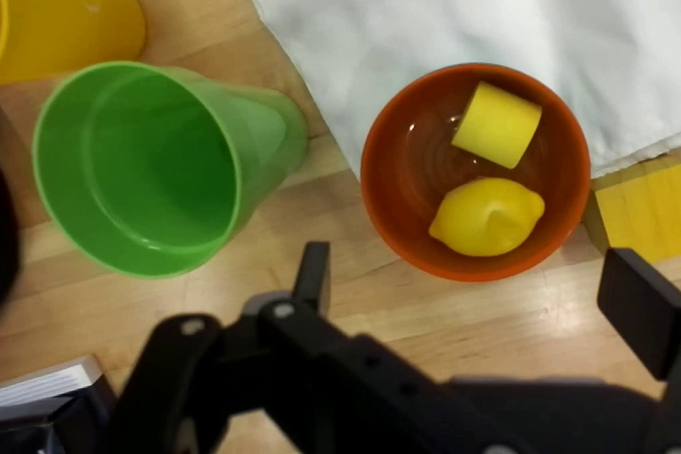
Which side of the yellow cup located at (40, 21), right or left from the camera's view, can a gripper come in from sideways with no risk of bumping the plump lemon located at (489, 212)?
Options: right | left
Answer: left
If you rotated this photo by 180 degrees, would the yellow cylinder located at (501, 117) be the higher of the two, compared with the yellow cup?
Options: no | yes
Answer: yes
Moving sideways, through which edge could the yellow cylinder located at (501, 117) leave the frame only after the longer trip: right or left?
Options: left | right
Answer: left
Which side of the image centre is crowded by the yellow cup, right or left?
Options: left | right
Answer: left
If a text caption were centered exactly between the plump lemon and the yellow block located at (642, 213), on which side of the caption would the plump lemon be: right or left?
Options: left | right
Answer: left
